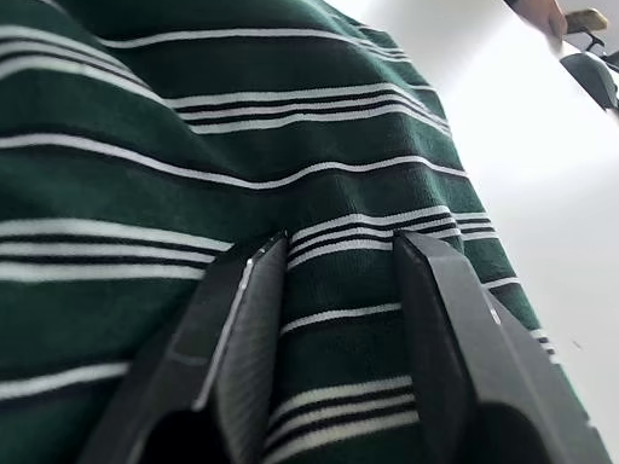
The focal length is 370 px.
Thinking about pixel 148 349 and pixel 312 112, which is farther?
pixel 312 112

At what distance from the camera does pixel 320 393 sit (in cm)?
7.8

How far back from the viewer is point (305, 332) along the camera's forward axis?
0.086m

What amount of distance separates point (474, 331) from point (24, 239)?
8.1 cm

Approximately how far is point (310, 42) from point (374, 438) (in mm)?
108

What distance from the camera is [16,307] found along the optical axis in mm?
66

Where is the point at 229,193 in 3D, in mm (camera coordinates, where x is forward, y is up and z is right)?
(100, 10, -22)

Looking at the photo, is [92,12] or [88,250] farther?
[92,12]

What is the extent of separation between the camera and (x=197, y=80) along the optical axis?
0.349 ft

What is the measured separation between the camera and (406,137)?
0.116 m

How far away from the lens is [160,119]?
0.305 feet

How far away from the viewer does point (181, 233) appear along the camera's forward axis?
0.087m

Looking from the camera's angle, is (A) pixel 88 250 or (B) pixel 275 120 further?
(B) pixel 275 120

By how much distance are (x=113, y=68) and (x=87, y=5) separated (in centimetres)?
2.5

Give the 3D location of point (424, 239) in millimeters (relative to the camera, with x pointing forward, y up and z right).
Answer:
(92, -2, 30)

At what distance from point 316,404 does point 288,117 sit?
7.9cm

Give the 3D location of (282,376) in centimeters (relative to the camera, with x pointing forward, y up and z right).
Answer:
(8.1, -3.2, -0.6)

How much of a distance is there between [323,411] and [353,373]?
0.41 inches

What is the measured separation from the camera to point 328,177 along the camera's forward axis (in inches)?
4.21

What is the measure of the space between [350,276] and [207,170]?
47mm

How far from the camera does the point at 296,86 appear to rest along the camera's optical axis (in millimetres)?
112
